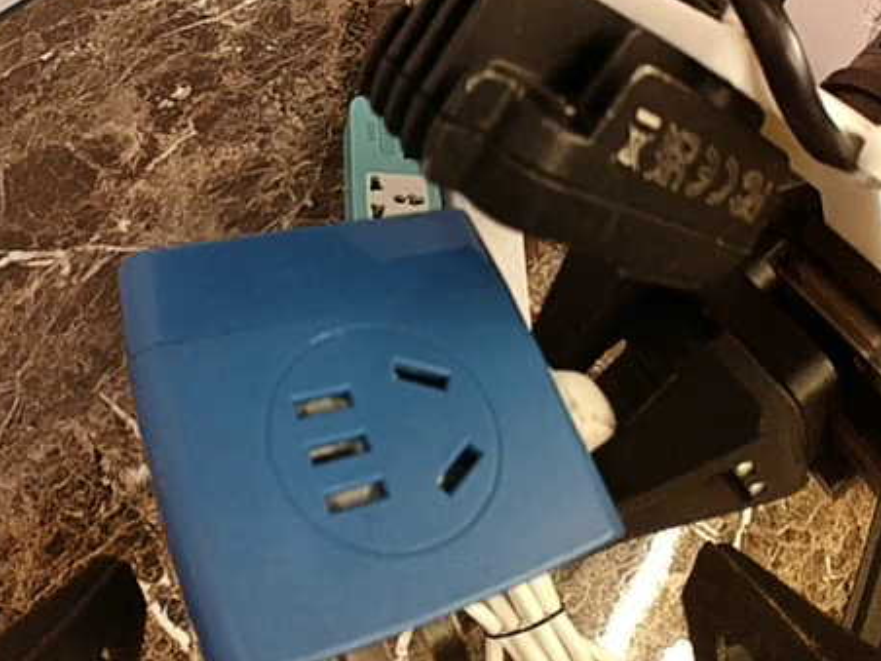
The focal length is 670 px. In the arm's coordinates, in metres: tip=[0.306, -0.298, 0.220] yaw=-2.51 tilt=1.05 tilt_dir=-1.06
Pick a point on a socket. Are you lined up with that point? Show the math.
Socket: at (361, 457)
Going straight down, the gripper lands at: (416, 599)
Error right in the picture ≈ -0.012 m
Error up in the picture ≈ 0.015 m
Picture right, in the arm's axes = (cos(yaw), sin(yaw)) = (cos(-2.51), sin(-2.51)) = (-0.807, -0.590)
Picture up, in the arm's axes = (-sin(yaw), cos(yaw)) = (0.590, -0.807)
Move = error right * picture right + error up * picture up = -0.012 * (-0.807, -0.590) + 0.015 * (0.590, -0.807) = (0.019, -0.005) m
Target = tip + move = (0.306, -0.298) + (0.019, -0.005) = (0.325, -0.303) m
Length of the move = sqrt(0.019^2 + (-0.005)^2) = 0.01965 m
Lined up (within 0.02 m)? 0.01965 < 0.02, so yes
